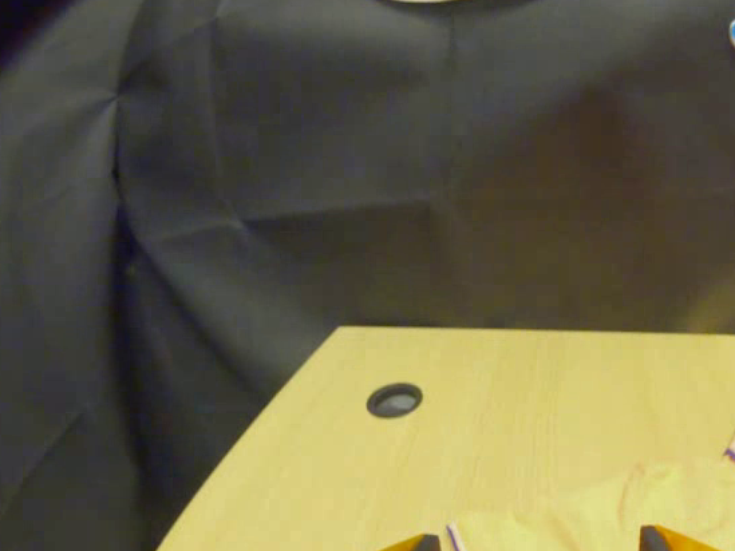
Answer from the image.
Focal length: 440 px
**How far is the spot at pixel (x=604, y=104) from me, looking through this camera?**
35.6 cm

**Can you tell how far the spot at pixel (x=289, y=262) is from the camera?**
60.5 cm

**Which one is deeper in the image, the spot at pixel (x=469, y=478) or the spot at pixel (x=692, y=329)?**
the spot at pixel (x=692, y=329)

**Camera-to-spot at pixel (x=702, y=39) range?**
28.2 cm

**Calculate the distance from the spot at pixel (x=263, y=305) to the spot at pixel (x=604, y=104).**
54.7 cm

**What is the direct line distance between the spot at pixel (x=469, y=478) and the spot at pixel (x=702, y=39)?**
53.0 cm

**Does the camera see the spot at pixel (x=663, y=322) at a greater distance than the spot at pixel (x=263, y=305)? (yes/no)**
no

